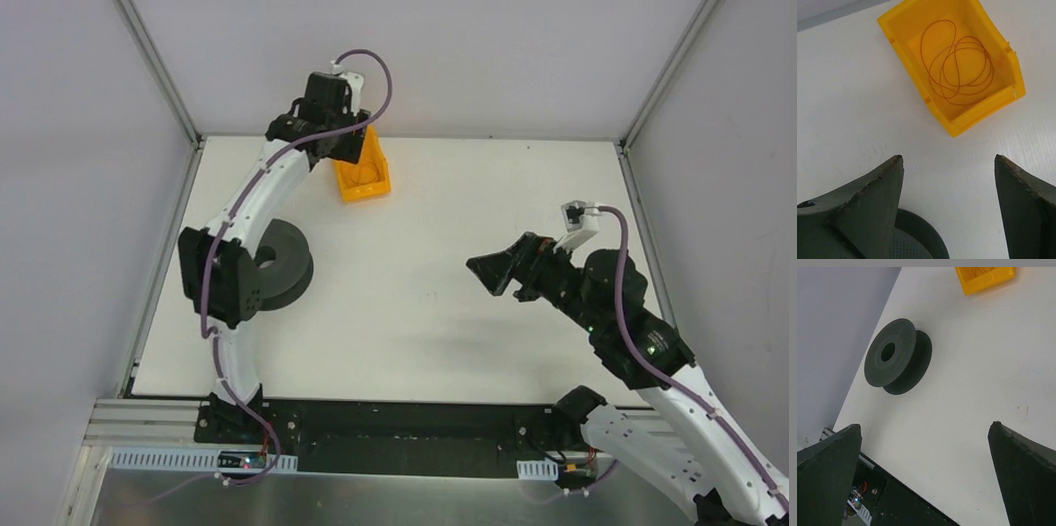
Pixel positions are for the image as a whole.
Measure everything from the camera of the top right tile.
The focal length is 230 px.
Where does the yellow bin at pixel x=1001, y=102 sit laterally compared with the fingertips?
Right: 2.8 inches
how far in front of the tool tip is the yellow bin at pixel x=1001, y=102, along the approach
6.2 inches
